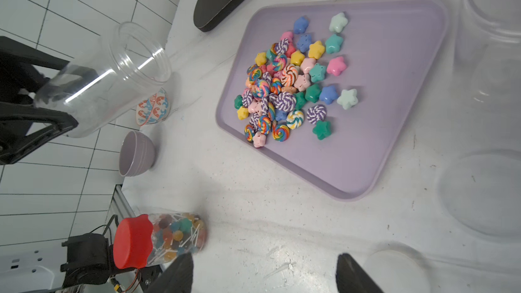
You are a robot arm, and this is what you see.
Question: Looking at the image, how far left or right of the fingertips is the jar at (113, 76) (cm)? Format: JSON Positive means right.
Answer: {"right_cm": -12.4}

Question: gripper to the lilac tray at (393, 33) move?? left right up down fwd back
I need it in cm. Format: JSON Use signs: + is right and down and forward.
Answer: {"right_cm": 14.8, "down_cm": -8.8, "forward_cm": 20.9}

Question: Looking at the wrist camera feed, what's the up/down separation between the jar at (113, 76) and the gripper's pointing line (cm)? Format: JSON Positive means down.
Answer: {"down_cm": -5.9}

